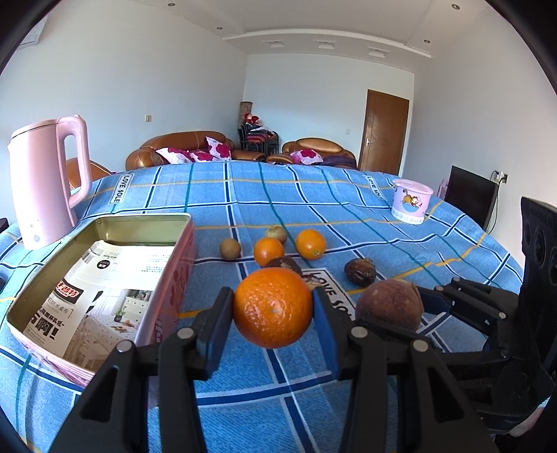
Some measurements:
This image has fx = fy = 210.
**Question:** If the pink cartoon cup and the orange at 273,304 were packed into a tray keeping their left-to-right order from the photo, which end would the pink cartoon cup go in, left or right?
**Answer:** right

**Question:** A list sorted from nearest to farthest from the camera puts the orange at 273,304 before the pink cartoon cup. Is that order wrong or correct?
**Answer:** correct

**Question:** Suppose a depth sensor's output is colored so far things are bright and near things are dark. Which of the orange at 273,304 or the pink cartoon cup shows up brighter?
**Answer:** the pink cartoon cup

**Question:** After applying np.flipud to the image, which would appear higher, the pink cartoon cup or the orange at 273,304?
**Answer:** the orange

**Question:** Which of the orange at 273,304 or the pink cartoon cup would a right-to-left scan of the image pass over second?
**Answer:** the orange

